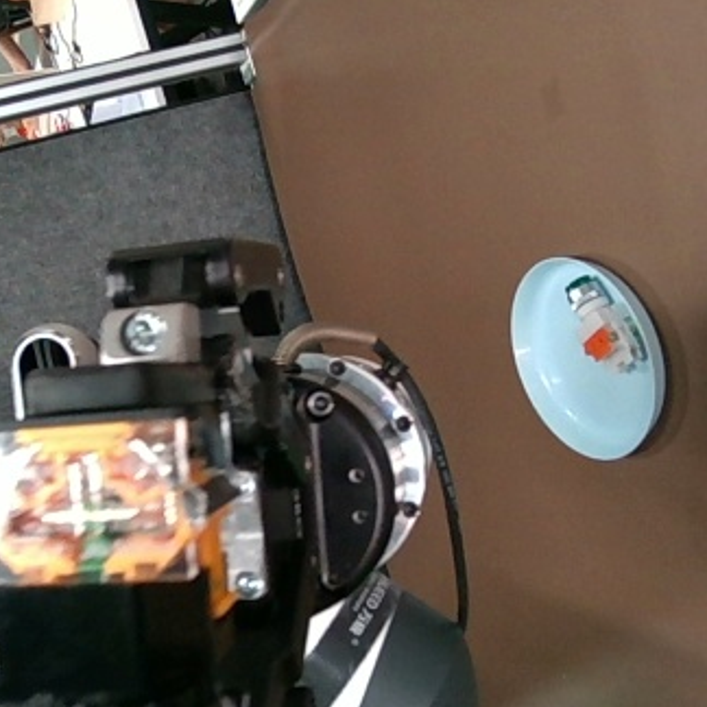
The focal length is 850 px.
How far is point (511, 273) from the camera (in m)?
0.819
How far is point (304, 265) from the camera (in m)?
1.333
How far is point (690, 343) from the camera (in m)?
0.632
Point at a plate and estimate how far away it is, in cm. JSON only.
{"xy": [598, 411], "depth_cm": 74.3}
